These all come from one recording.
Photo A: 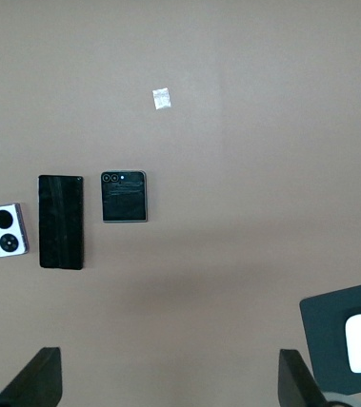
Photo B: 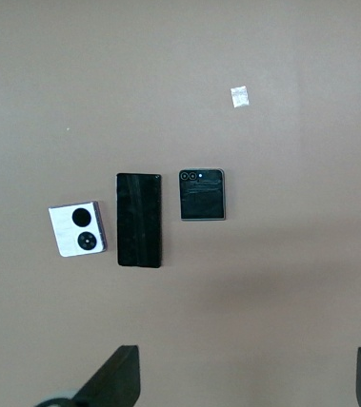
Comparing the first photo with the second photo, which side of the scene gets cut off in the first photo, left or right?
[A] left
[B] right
A

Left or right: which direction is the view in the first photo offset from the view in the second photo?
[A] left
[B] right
B

